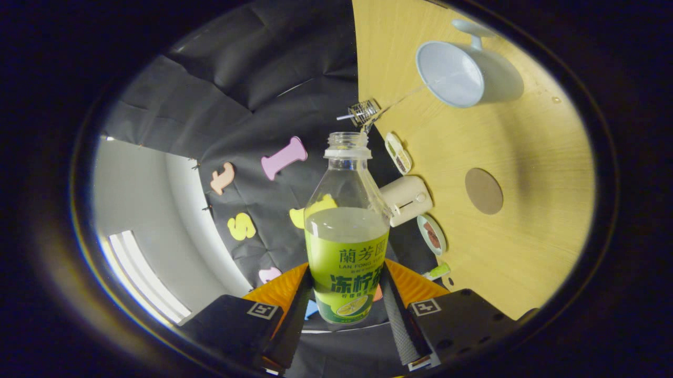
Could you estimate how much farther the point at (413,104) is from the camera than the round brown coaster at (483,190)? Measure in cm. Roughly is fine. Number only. 11
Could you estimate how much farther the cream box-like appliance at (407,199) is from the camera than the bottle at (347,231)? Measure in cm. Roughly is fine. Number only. 46
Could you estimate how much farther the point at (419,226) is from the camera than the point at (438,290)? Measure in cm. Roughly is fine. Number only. 66
